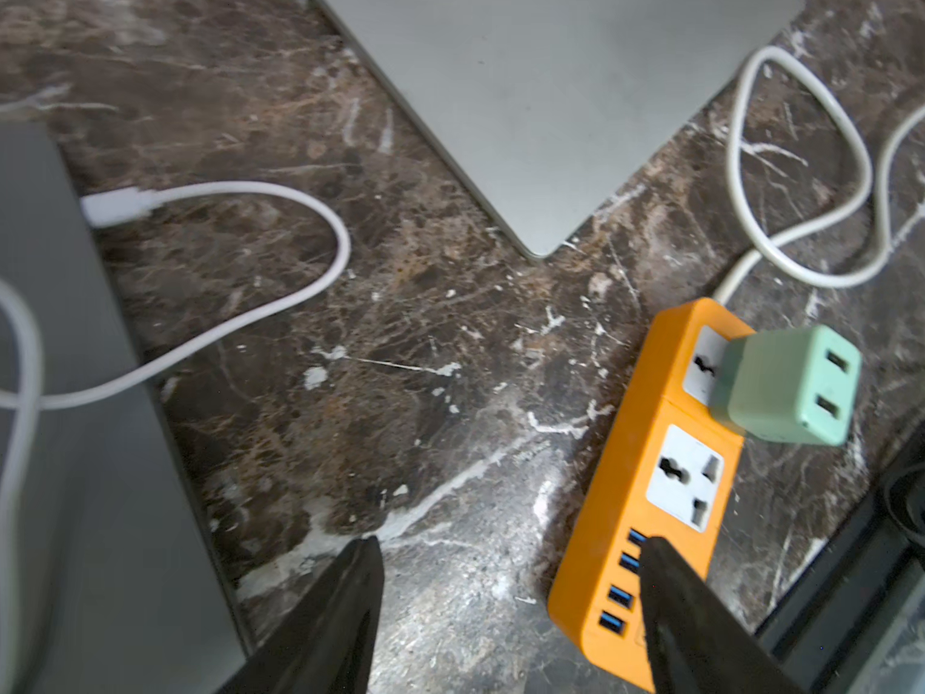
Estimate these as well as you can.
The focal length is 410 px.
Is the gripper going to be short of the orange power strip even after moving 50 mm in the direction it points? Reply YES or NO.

YES

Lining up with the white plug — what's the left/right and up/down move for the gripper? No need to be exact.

left by 143 mm, then up by 59 mm

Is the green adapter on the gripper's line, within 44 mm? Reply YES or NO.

NO

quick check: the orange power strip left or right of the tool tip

right

